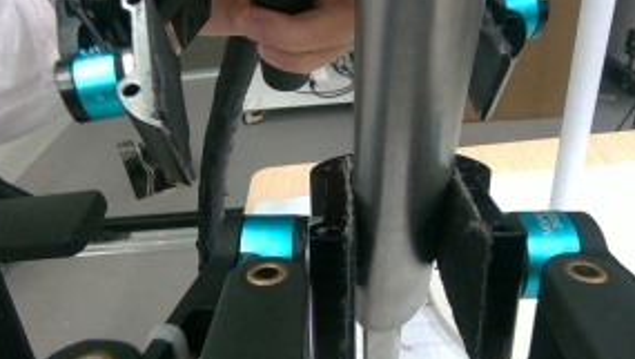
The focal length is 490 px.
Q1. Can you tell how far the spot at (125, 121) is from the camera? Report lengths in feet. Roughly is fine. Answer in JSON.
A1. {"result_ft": 8}

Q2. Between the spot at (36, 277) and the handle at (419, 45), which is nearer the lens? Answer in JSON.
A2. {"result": "handle at (419, 45)"}

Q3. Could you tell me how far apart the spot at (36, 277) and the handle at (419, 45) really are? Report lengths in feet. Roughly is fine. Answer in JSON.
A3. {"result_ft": 6}

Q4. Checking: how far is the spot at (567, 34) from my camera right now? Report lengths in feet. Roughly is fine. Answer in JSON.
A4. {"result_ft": 6}

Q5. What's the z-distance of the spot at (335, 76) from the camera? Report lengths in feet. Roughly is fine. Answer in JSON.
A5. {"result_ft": 8}

